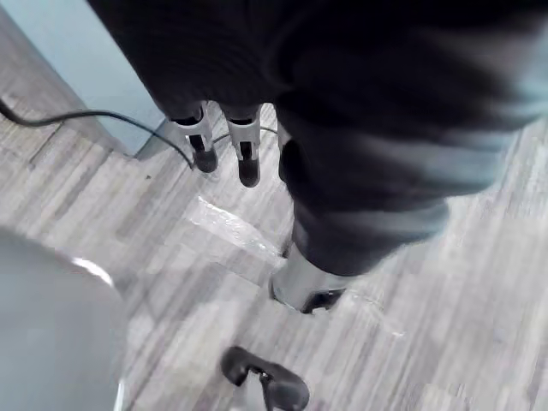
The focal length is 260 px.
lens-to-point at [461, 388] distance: 64.2 cm
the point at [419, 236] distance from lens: 8.2 cm
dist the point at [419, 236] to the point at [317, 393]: 64.6 cm
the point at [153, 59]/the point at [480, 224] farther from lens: the point at [480, 224]
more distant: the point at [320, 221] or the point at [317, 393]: the point at [317, 393]
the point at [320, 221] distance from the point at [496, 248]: 84.8 cm
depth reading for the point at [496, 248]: 70.5 cm
